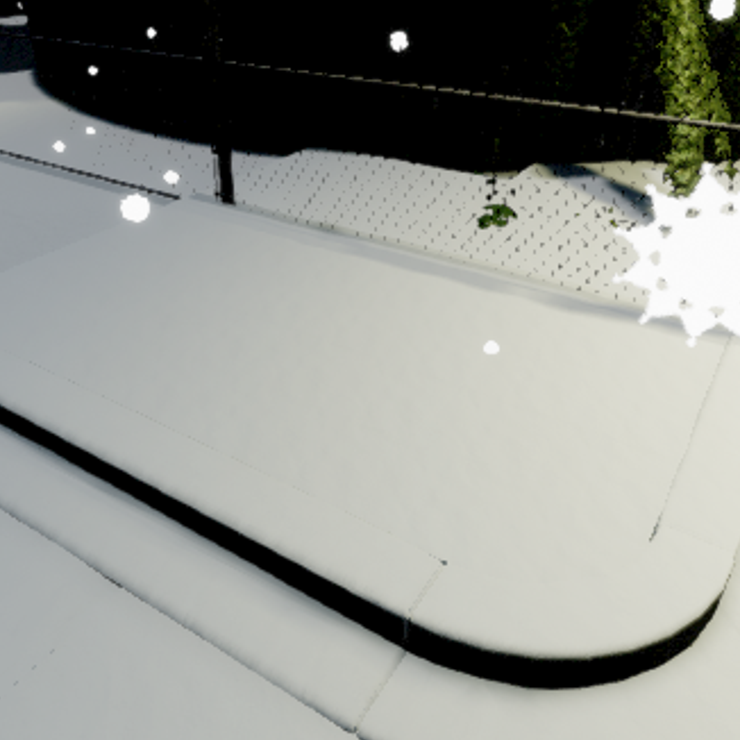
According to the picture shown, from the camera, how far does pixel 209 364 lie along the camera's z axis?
4.57m

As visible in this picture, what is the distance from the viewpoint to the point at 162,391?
4.30 meters

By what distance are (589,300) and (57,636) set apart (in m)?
4.04

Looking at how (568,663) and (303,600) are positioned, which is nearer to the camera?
(568,663)

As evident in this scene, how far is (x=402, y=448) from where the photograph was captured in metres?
3.90

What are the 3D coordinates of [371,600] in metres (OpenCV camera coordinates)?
(0.00, 0.95, 3.09)

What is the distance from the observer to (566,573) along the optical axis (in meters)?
3.21

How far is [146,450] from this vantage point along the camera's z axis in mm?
3796

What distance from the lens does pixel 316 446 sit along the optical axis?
3.90 metres

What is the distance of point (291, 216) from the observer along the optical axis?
6688 millimetres

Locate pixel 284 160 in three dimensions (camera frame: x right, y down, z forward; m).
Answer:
(-0.98, -2.42, 8.17)

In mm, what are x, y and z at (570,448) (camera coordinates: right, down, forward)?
(1058, 403, 3919)

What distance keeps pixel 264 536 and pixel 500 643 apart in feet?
3.68

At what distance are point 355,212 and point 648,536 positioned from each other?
4.32 metres

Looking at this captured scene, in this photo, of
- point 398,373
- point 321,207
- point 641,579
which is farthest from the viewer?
point 321,207

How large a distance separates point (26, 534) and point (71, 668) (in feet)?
2.92

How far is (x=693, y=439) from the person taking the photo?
3.97 metres

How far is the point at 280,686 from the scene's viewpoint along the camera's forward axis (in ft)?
9.79

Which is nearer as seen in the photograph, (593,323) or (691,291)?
(691,291)

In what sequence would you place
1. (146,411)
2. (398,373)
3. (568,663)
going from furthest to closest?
(398,373) > (146,411) > (568,663)

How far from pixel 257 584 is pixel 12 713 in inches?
42.7

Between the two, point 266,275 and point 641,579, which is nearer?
point 641,579

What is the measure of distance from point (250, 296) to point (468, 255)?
73.4 inches
